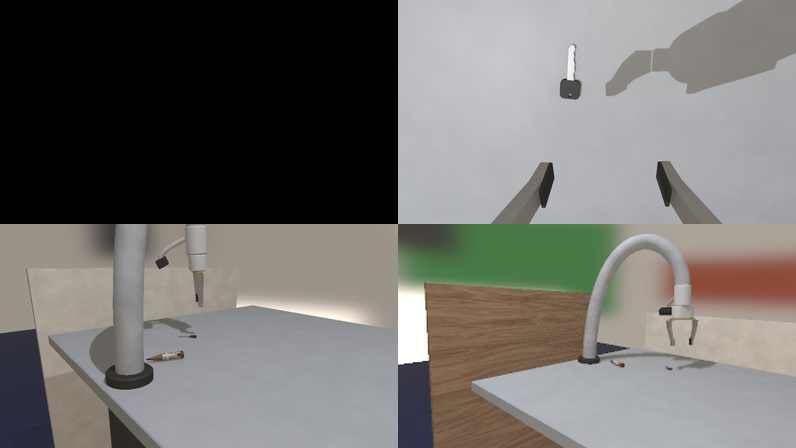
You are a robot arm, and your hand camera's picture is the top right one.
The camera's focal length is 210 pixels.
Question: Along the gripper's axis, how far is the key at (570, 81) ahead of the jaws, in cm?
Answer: The gripper's remaining advance to be level with the key at (570, 81) is 8.9 cm.

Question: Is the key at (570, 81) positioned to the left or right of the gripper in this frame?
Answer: The key at (570, 81) is positioned to the gripper's left.

